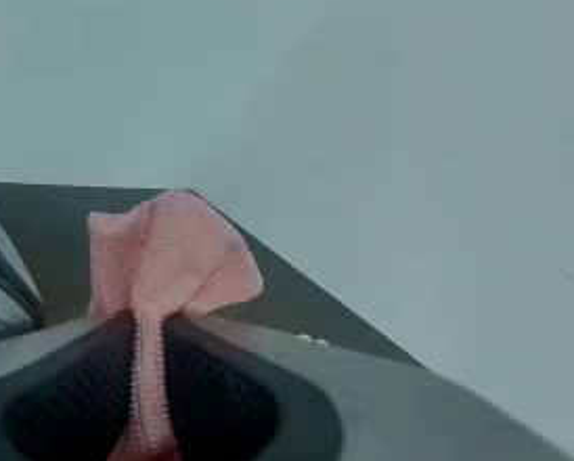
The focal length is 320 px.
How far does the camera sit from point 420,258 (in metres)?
0.596

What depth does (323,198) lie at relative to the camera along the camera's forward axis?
25.92 inches

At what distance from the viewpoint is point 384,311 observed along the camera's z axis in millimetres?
621

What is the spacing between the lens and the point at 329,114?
640 mm

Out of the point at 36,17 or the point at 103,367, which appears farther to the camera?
the point at 36,17

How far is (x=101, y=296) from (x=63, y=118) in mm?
1062

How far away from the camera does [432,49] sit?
0.553m

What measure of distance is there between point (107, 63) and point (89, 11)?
204mm

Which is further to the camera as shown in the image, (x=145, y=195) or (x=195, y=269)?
(x=145, y=195)

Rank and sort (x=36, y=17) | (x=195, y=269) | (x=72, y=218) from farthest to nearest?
(x=36, y=17), (x=72, y=218), (x=195, y=269)

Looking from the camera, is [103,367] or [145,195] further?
[145,195]

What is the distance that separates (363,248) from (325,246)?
0.071 metres

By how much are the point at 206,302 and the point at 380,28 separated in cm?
66.0

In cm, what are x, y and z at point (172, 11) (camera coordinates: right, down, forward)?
(-30.1, -66.8, 78.2)

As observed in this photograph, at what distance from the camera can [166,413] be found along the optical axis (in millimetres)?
101

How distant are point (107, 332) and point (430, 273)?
0.589 metres

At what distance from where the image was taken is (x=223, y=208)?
751 mm

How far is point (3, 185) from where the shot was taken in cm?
35.1

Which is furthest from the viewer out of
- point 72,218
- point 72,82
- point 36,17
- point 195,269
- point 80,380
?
point 72,82

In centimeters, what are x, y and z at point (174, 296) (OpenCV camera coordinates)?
(-3.7, 2.4, 10.7)

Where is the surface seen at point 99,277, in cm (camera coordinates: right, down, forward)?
(-7.0, 2.2, 11.0)

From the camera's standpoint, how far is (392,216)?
0.611 metres

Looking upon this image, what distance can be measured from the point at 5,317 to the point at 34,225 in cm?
37.4
